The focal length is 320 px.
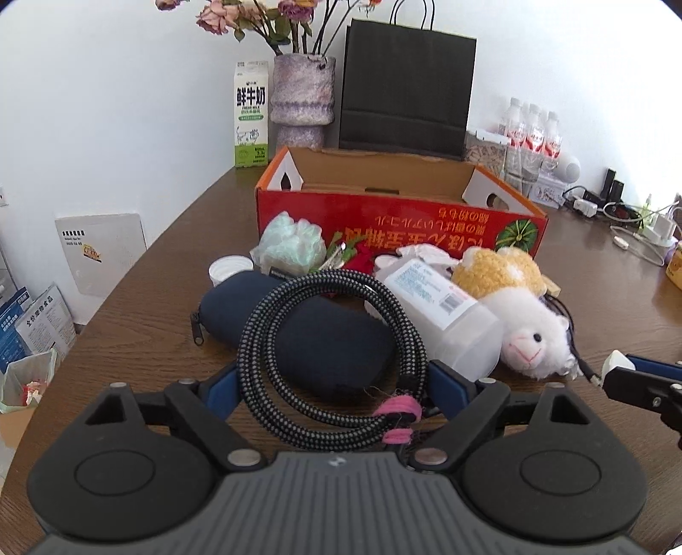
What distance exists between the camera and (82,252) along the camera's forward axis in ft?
2.793

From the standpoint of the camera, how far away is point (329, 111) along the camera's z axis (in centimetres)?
56.4

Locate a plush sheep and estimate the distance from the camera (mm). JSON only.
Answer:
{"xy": [516, 308], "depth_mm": 200}

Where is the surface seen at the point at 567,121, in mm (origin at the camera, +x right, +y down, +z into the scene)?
(609, -437, 602)

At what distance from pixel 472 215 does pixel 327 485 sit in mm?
308

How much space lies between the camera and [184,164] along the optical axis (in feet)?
2.336

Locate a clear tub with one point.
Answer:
(443, 316)

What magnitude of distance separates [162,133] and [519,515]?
2.942 feet

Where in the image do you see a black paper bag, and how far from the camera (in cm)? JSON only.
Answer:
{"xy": [405, 90], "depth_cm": 52.4}

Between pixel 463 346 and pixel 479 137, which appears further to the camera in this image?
pixel 479 137

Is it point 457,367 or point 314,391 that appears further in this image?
point 314,391

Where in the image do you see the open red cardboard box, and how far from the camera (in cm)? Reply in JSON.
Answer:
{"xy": [401, 222], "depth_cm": 30.8}

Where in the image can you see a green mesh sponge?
(294, 246)

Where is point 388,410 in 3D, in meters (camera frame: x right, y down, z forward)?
(0.020, 0.049, 0.119)

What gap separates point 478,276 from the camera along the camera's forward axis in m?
0.226

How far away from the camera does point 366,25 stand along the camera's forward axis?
45.6 centimetres

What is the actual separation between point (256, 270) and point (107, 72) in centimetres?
82.9

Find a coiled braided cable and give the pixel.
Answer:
(333, 354)

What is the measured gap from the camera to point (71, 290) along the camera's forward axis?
0.957 metres

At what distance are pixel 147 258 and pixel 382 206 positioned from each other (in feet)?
0.863

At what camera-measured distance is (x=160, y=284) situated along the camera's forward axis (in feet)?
0.905

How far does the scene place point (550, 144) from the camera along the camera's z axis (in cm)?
60.6

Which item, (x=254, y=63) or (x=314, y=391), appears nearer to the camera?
(x=314, y=391)
